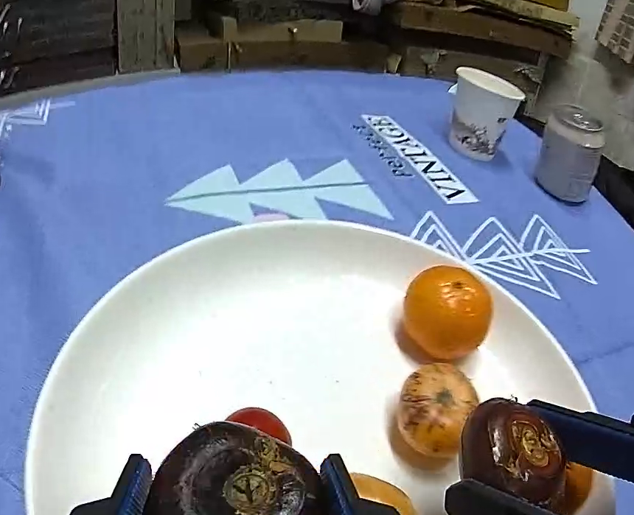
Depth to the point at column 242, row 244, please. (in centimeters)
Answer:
Around 24.1 cm.
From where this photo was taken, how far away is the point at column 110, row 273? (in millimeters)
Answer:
That's 258 mm.
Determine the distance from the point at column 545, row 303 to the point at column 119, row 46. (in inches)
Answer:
Around 48.9 in, point to point.
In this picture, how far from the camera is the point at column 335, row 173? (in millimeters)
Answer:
I'd say 382 mm.
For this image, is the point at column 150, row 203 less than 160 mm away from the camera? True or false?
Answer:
false
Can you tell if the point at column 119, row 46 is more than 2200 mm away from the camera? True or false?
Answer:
false
